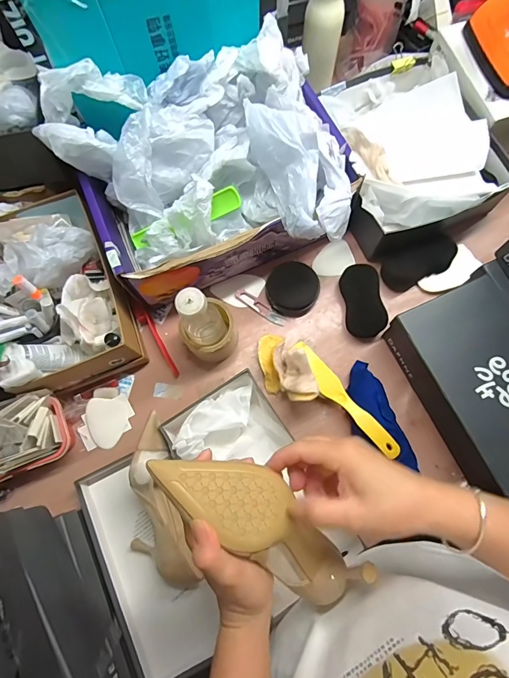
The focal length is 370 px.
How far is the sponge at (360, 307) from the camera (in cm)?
65.8
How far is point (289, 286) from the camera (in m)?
0.647
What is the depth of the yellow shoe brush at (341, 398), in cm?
58.9
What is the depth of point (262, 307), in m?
0.662
